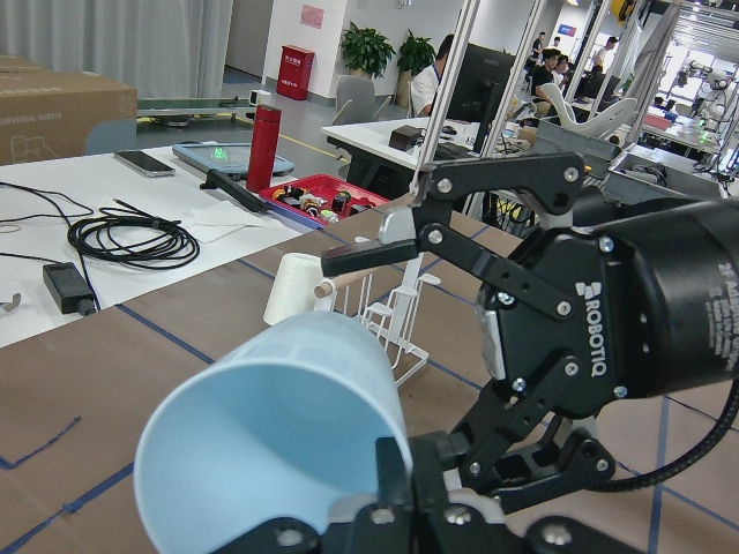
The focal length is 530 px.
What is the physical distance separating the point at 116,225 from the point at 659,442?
3.395 ft

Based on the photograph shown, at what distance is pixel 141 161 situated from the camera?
1.39m

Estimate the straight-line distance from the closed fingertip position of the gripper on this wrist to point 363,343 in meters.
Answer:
0.05

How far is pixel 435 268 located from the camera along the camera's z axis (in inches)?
43.09

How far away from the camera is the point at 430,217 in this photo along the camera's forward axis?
20.0 cm

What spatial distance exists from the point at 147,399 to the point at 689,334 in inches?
21.88

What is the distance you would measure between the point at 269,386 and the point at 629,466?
0.65 metres

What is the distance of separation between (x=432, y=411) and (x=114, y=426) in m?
0.38

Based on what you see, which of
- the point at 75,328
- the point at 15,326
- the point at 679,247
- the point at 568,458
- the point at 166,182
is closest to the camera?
the point at 679,247

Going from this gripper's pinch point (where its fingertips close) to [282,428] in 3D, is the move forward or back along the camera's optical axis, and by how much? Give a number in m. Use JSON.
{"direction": "forward", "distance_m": 0.053}

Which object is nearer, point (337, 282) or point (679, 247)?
point (679, 247)

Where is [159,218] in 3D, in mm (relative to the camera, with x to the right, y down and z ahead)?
(-449, -121, 1117)

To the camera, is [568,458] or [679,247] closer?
[679,247]

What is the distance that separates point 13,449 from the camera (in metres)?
0.50

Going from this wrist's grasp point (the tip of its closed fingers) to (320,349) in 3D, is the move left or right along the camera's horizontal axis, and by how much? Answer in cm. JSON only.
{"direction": "left", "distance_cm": 2.9}

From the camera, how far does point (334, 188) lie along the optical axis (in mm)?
1491

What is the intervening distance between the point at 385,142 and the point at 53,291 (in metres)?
1.53

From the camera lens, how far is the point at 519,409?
0.702ft

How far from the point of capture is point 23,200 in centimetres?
106.8

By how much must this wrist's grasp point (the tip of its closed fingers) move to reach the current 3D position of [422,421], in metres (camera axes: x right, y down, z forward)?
(0.048, 0.126, 0.516)

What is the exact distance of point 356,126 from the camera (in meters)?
2.28

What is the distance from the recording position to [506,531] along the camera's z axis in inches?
4.35

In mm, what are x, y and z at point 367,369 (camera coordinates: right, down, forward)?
(-2, 30, 172)

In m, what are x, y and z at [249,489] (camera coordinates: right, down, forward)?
(-0.045, 0.078, 0.194)

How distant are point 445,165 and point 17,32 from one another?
382.0 cm

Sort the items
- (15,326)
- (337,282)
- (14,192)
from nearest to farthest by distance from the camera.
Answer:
(337,282) < (15,326) < (14,192)

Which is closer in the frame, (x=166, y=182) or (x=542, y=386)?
(x=542, y=386)
